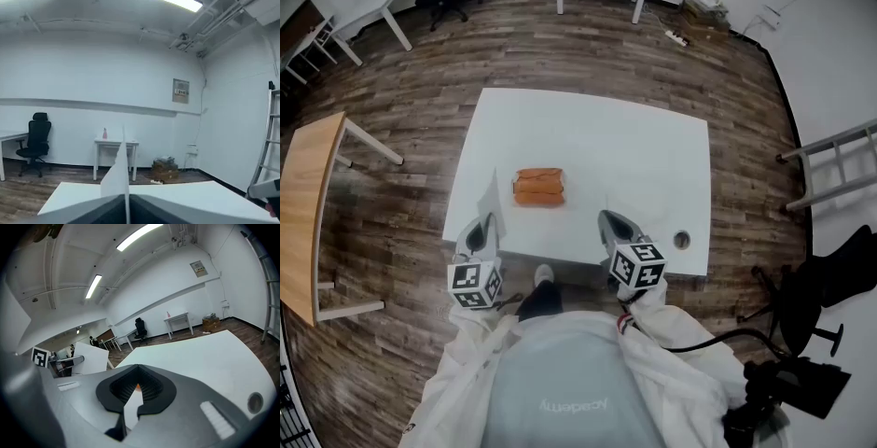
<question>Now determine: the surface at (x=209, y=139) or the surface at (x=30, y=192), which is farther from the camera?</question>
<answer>the surface at (x=209, y=139)</answer>
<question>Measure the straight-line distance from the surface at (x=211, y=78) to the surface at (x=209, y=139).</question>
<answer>The distance is about 4.2 feet.</answer>
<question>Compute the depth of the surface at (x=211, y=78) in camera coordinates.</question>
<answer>Roughly 8.7 feet.</answer>
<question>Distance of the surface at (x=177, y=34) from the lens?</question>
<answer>I'd say 7.8 feet.</answer>
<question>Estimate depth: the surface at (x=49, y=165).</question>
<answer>Depth: 6.6 feet.</answer>
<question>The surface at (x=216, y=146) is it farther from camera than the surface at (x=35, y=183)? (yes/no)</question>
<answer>Yes</answer>
